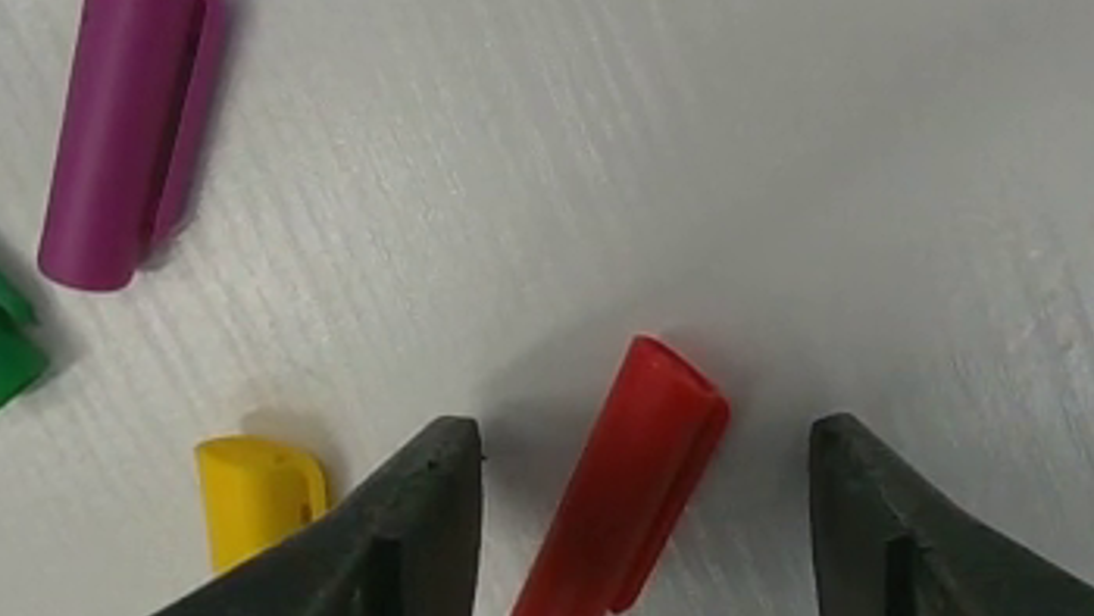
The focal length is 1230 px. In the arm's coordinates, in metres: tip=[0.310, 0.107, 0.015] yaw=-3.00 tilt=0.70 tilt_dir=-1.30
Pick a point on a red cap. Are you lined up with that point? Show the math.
Red cap: at (620, 498)
Going straight down, the gripper lands at: (642, 444)
Gap right in the image ≈ -0.002 m
Gap up in the image ≈ -0.005 m
Image right, in the arm's axes = (cos(yaw), sin(yaw)) = (cos(-3.00), sin(-3.00)) = (-0.990, -0.141)
Image up, in the arm's axes = (-sin(yaw), cos(yaw)) = (0.141, -0.990)
Move = gap right × image right + gap up × image up = -0.002 × (-0.990, -0.141) + (-0.005) × (0.141, -0.990) = (0.001, 0.005) m
New position = tip + move = (0.310, 0.107) + (0.001, 0.005) = (0.311, 0.112) m
Distance to move = √(0.001² + 0.005²) = 0.005 m
Lined up (within 0.02 m)? 0.005 < 0.02, so yes
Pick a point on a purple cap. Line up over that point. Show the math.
Purple cap: at (129, 145)
Going straight down, the gripper lands at: (642, 444)
Gap right in the image ≈ -0.057 m
Gap up in the image ≈ 0.036 m
Image right, in the arm's axes = (cos(yaw), sin(yaw)) = (cos(-3.00), sin(-3.00)) = (-0.990, -0.141)
Image up, in the arm's axes = (-sin(yaw), cos(yaw)) = (0.141, -0.990)
Move = gap right × image right + gap up × image up = -0.057 × (-0.990, -0.141) + 0.036 × (0.141, -0.990) = (0.062, -0.028) m
New position = tip + move = (0.310, 0.107) + (0.062, -0.028) = (0.372, 0.079) m
Distance to move = √(0.062² + (-0.028)²) = 0.068 m
Lined up to begin with (within 0.02 m)? 0.068 ≥ 0.02, so no
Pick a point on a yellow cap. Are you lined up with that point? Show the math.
Yellow cap: at (257, 486)
Going straight down, the gripper lands at: (642, 444)
Gap right in the image ≈ -0.046 m
Gap up in the image ≈ -0.005 m
Image right, in the arm's axes = (cos(yaw), sin(yaw)) = (cos(-3.00), sin(-3.00)) = (-0.990, -0.141)
Image up, in the arm's axes = (-sin(yaw), cos(yaw)) = (0.141, -0.990)
Move = gap right × image right + gap up × image up = -0.046 × (-0.990, -0.141) + (-0.005) × (0.141, -0.990) = (0.045, 0.011) m
New position = tip + move = (0.310, 0.107) + (0.045, 0.011) = (0.355, 0.118) m
Distance to move = √(0.045² + 0.011²) = 0.046 m
Lined up (within 0.02 m)? 0.046 ≥ 0.02, so no
